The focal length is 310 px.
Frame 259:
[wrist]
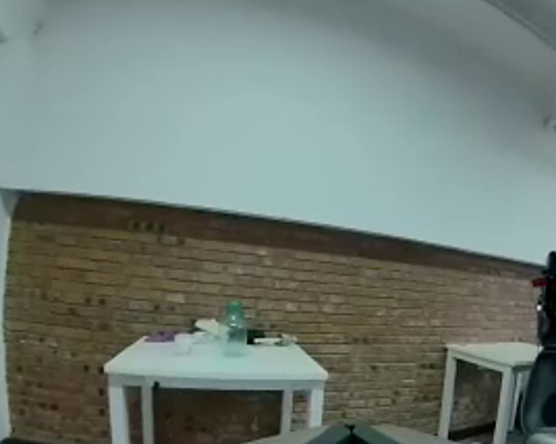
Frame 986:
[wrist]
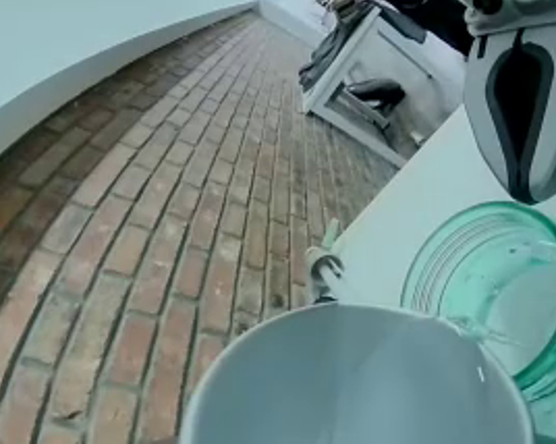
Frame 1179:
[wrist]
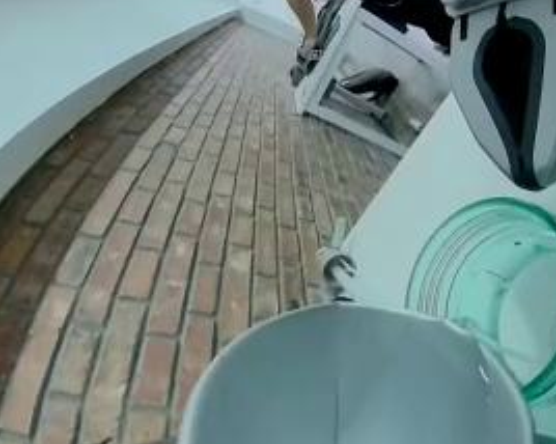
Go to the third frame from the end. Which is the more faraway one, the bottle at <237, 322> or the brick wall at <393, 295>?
the brick wall

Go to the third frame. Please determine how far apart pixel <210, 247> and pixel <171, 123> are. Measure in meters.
approximately 0.56 m

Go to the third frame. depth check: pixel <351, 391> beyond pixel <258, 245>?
no

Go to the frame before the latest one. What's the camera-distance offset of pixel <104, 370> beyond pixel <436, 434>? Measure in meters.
approximately 0.32 m

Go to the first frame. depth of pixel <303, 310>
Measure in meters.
approximately 1.74 m

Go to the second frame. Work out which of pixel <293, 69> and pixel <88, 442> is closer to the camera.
pixel <88, 442>

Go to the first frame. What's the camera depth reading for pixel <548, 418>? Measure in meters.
approximately 0.91 m

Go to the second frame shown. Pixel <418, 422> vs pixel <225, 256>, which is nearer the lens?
pixel <418, 422>

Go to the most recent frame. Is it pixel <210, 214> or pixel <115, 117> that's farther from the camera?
pixel <115, 117>

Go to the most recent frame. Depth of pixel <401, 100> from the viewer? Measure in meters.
approximately 2.13 m

